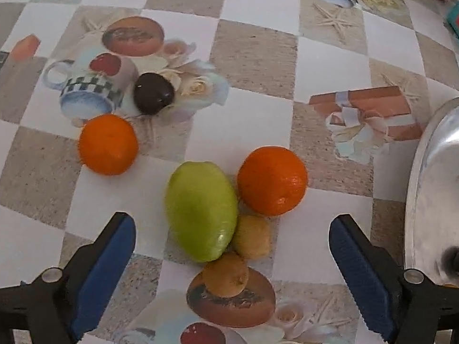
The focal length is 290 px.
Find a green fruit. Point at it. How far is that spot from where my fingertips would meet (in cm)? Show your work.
Where the fingertips would meet: pixel (228, 211), depth ≈ 13.1 cm
Green fruit: pixel (199, 201), depth ≈ 13.9 cm
Forward = object depth - fingertip depth = 13.9 - 13.1 = 0.8 cm
Right of the fingertips ≈ -1.4 cm
Down from the fingertips ≈ -0.3 cm
Straight-line distance = √(forward² + right² + down²) = √(0.8² + (-1.4)² + (-0.3)²) = 1.6 cm
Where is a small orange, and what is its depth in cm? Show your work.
Pixel: (273, 177)
Opposite edges: (243, 161), (301, 200)
Span in the image = √((301 - 243)² + (200 - 161)²) = 70 px
Actual span ≈ 3.8 cm
Depth = focal length · actual span / span in the image = 290 · 3.8 / 70 = 15.7 cm
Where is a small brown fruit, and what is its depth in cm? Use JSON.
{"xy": [225, 276], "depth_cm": 14.0}
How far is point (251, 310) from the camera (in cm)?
15.1
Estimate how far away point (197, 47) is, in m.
0.214
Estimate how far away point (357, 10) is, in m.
0.248
